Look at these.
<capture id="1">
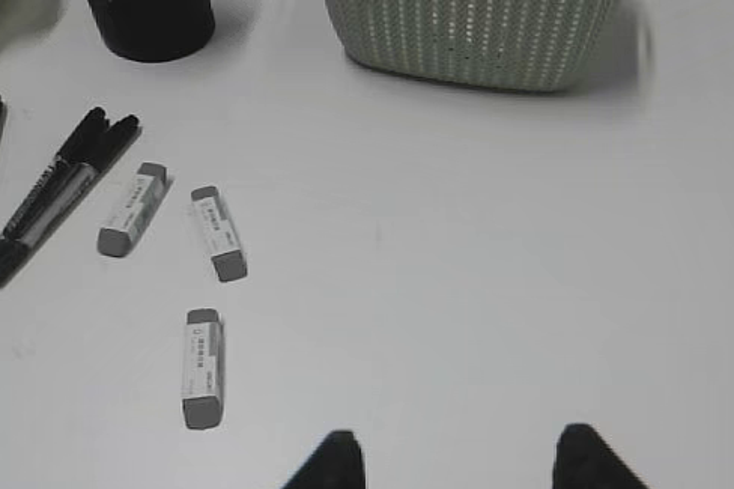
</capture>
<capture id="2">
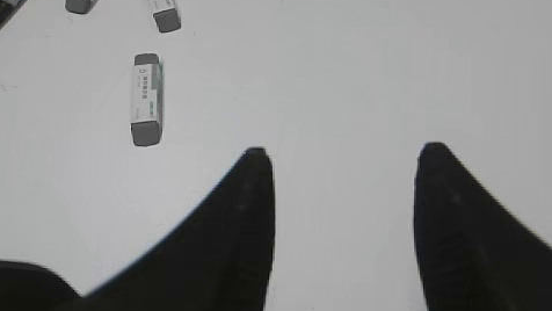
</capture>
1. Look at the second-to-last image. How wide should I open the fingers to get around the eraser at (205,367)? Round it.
2 centimeters
